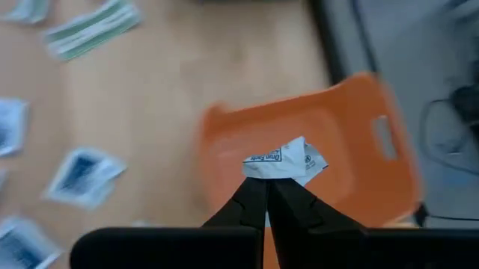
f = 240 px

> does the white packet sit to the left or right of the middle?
Left.
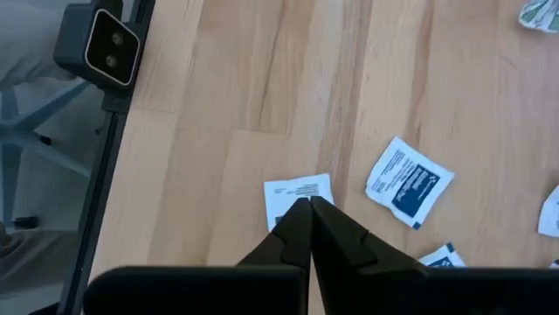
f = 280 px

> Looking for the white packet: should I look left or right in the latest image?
Right.
